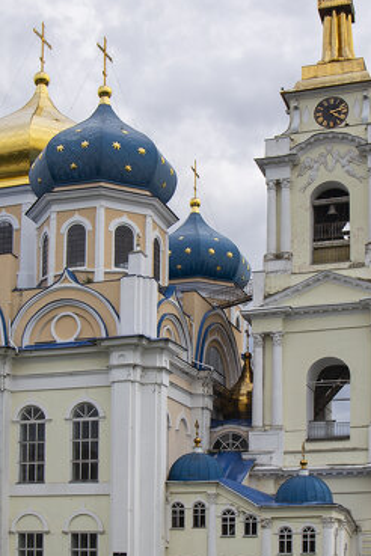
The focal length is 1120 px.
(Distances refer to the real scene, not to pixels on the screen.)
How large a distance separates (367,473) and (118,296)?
30.1 ft

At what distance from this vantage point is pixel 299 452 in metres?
34.8

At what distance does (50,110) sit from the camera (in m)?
42.5

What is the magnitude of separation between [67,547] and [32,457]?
2853mm

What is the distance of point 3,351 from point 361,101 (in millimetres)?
14418

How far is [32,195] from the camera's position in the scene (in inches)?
1596

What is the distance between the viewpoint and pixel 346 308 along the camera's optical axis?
3510cm

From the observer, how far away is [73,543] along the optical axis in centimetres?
3241

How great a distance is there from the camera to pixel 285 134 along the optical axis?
37.9 meters

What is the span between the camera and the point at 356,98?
37331 mm

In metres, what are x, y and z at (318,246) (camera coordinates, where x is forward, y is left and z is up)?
(36.84, -4.40, 1.05)

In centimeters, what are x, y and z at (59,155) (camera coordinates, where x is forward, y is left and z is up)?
(3633, 409, 397)

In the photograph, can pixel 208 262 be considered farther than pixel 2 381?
Yes

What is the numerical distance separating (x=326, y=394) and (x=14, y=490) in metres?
11.5

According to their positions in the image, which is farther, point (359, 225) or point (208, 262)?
point (208, 262)

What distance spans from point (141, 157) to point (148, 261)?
444 centimetres

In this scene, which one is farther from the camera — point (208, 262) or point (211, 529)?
point (208, 262)

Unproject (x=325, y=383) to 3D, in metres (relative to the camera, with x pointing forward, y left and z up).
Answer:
(36.32, -4.52, -3.41)

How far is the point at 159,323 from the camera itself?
3409cm

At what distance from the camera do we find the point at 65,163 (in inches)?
1426

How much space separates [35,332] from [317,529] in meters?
10.2
